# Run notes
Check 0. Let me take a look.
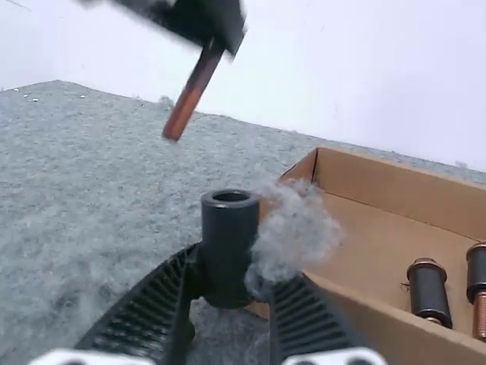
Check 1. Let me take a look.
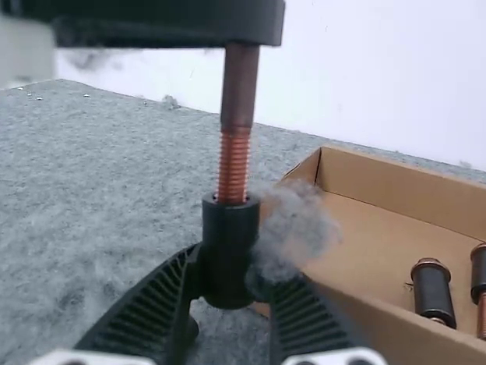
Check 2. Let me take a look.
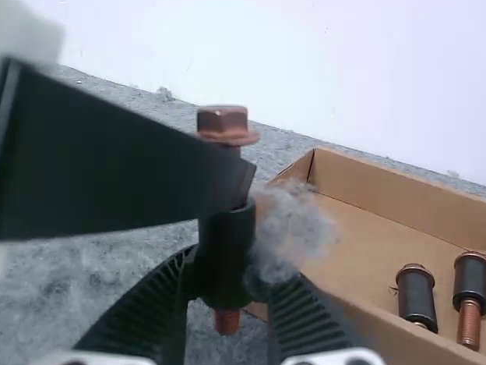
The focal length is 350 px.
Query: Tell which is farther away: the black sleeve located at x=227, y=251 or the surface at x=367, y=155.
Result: The surface at x=367, y=155.
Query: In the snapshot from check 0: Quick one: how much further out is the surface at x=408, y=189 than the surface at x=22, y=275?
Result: 5.6 centimeters.
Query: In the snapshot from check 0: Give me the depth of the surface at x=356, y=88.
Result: 40.4 centimeters.
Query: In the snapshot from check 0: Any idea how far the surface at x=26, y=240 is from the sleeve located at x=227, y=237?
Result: 19.3 centimeters.
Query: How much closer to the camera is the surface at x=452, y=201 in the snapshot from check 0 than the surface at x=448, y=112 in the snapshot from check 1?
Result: 11.8 centimeters.
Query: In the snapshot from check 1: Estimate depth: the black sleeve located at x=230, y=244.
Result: 10.2 centimeters.
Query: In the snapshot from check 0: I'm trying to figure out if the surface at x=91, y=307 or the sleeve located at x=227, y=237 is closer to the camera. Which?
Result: The sleeve located at x=227, y=237.
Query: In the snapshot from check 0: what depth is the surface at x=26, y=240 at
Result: 23.6 centimeters.
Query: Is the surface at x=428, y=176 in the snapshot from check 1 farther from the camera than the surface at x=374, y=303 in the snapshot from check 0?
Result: Yep.
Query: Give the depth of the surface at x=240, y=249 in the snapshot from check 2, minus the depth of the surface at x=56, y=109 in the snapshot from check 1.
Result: -40.0 centimeters.
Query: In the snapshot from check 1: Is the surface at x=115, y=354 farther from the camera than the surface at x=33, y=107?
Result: Nope.
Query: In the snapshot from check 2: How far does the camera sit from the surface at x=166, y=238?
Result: 23.5 centimeters.
